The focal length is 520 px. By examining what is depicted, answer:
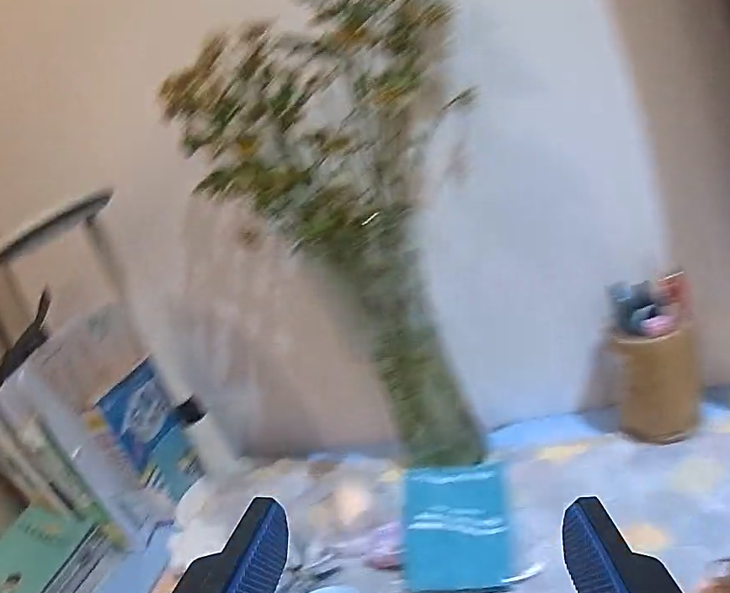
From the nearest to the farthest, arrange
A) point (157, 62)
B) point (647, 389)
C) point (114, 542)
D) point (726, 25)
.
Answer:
1. point (726, 25)
2. point (647, 389)
3. point (157, 62)
4. point (114, 542)

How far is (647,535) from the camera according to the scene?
0.340 meters

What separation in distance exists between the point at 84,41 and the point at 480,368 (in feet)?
2.058

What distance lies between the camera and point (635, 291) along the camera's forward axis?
1.507 feet

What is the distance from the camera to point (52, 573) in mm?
513

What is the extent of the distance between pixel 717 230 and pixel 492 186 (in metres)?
0.230

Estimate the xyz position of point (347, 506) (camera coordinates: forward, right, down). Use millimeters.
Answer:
(486, -20, 207)

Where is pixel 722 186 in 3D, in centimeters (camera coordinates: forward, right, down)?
(40.0, 33.0, -11.7)

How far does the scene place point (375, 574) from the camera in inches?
16.63

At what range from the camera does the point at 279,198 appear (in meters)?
0.462

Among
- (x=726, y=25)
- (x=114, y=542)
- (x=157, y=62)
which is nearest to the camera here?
(x=726, y=25)

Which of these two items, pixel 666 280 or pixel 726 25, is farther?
pixel 666 280

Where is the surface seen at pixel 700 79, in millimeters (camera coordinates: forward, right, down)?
(360, 284, -204)

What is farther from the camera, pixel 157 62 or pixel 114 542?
pixel 114 542

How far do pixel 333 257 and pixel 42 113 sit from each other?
0.487 metres

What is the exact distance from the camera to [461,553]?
37.8cm

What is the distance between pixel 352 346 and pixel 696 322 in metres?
0.396

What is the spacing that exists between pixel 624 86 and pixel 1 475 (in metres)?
0.986

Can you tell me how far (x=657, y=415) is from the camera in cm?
43.2

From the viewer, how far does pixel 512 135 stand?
44.9 centimetres

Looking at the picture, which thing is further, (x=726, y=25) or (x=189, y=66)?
(x=189, y=66)

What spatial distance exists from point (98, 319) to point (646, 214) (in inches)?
26.33

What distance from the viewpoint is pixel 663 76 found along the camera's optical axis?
0.373 metres
